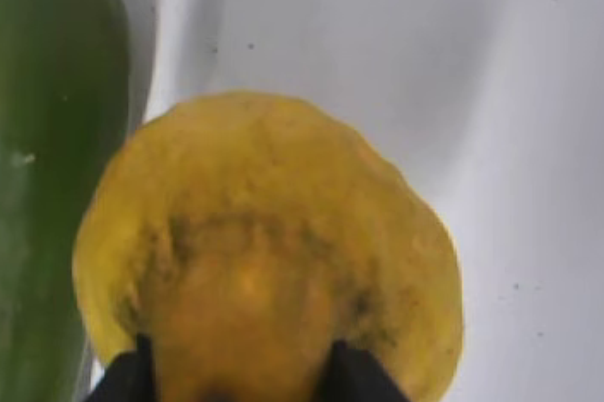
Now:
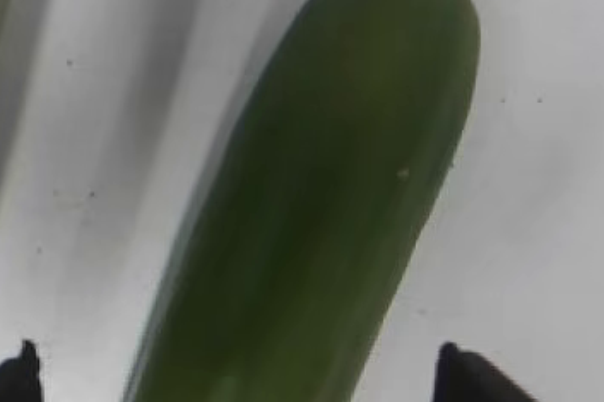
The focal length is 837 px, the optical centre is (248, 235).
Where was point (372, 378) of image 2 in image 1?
hidden
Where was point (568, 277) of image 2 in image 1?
hidden
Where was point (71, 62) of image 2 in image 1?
out of view
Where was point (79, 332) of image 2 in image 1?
out of view
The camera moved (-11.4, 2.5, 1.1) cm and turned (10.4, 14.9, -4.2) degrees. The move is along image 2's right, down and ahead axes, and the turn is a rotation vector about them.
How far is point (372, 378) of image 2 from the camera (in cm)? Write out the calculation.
Match in image 1: hidden, so can't triangulate
Estimated depth ≈ 19.3 cm
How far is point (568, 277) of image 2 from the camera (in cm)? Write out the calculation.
Match in image 1: hidden, so can't triangulate
Estimated depth ≈ 19.6 cm
